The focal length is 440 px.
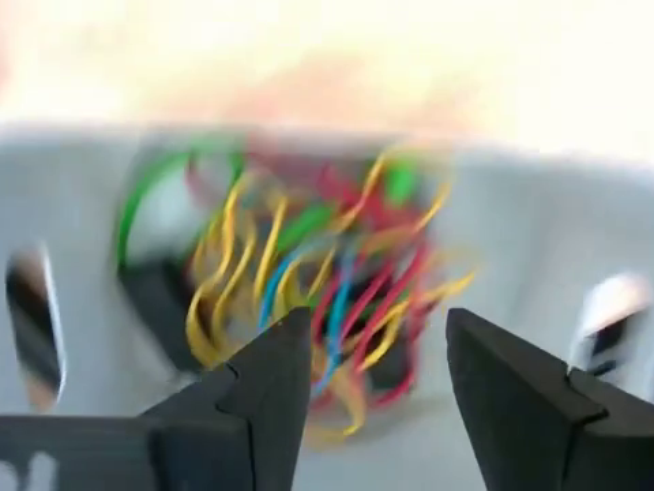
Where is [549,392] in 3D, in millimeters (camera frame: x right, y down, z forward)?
(33, 22, 64)

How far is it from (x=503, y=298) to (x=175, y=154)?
0.524 ft

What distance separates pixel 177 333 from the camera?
181mm

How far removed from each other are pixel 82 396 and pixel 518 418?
0.16 meters

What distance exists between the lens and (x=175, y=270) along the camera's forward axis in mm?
180

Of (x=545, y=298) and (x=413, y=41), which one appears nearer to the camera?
(x=413, y=41)

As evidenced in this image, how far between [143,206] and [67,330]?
0.06m

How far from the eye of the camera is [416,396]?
0.724 ft

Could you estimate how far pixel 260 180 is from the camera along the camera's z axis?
18.0 cm

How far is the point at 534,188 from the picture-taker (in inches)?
7.51

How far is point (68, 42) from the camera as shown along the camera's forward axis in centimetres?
16.8

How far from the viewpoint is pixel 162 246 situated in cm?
19.3

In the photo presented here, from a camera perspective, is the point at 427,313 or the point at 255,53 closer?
the point at 255,53

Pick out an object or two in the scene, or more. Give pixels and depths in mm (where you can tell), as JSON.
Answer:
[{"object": "bin", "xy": [594, 233], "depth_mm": 200}, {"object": "rubber bands", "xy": [309, 273]}]

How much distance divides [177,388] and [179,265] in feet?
0.22

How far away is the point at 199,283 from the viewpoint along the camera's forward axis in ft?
0.62

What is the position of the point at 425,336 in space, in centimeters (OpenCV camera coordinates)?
(4.7, 4.4, 21.2)
